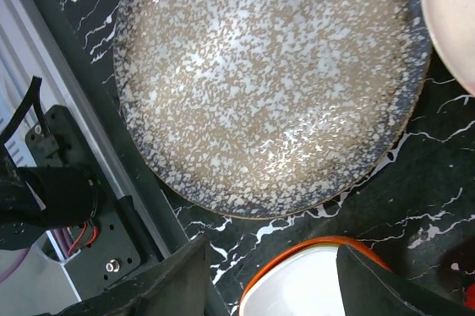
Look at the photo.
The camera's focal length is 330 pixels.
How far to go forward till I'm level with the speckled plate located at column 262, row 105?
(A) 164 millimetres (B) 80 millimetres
(A)
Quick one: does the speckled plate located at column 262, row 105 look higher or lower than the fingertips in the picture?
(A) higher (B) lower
(A)
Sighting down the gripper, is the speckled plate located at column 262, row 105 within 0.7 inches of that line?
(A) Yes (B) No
(B)
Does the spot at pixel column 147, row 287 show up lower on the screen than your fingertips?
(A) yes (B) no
(A)
